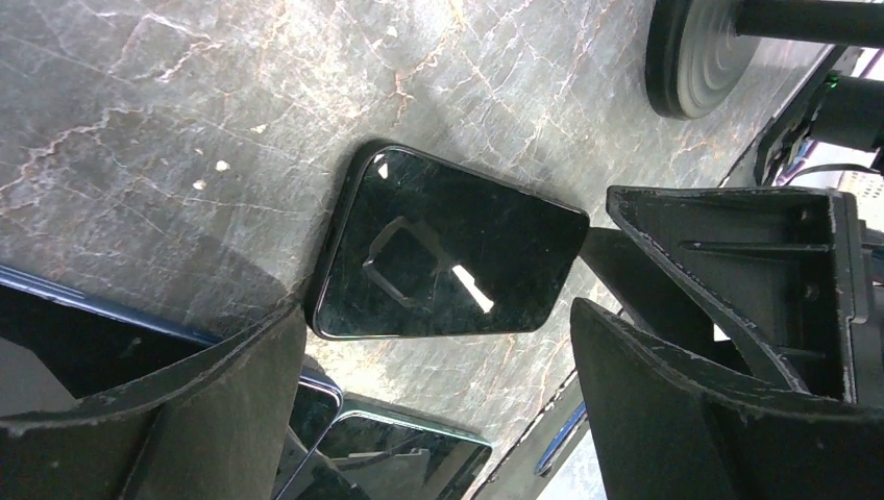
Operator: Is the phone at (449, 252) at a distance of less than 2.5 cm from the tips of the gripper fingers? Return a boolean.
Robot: false
